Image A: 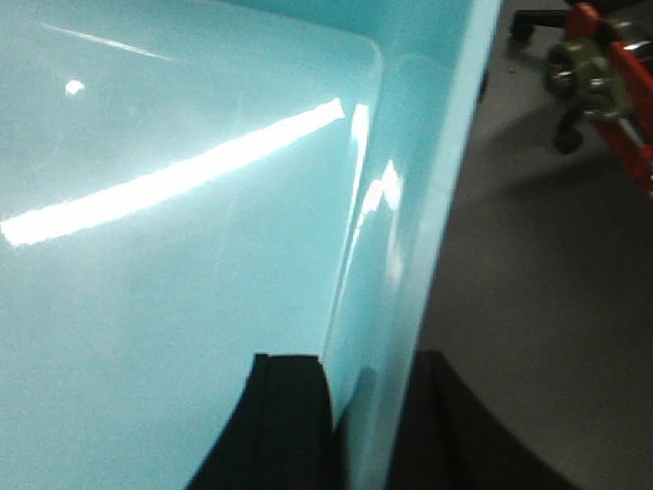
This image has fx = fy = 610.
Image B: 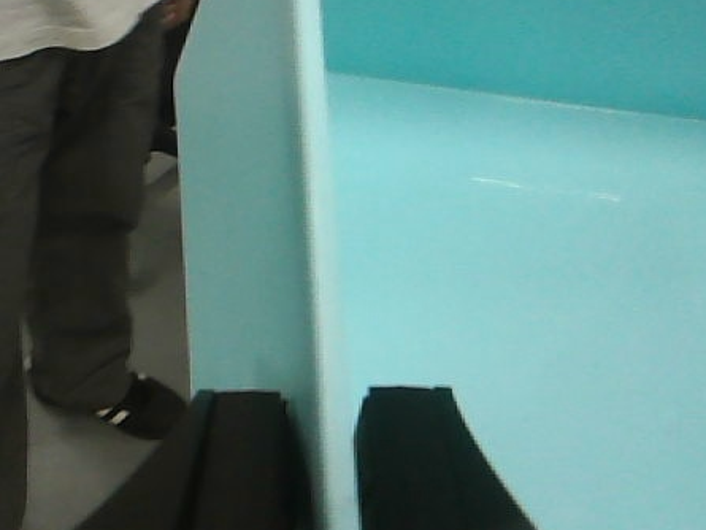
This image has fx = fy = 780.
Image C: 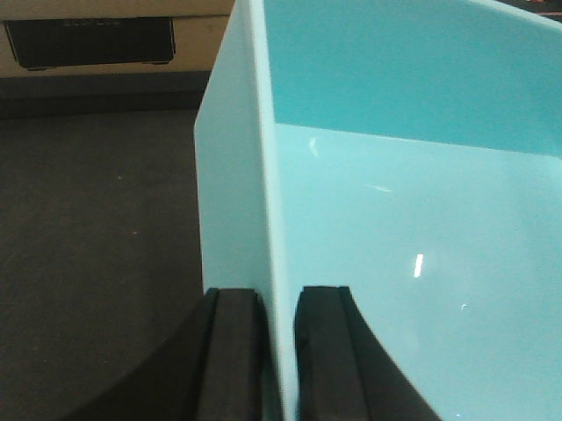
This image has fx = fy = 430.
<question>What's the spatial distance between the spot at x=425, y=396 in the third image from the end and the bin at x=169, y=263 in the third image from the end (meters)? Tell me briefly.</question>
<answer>0.130 m or so.</answer>
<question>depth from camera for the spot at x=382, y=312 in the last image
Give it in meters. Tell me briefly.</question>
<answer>Looks like 0.216 m.</answer>
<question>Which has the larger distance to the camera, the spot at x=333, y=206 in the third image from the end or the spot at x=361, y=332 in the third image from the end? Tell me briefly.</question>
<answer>Farther: the spot at x=333, y=206 in the third image from the end</answer>
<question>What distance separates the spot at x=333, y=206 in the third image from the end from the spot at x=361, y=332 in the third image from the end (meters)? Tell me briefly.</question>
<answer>Straight line: 0.086 m.</answer>
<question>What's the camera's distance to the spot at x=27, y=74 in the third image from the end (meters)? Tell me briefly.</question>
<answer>Around 0.209 m.</answer>
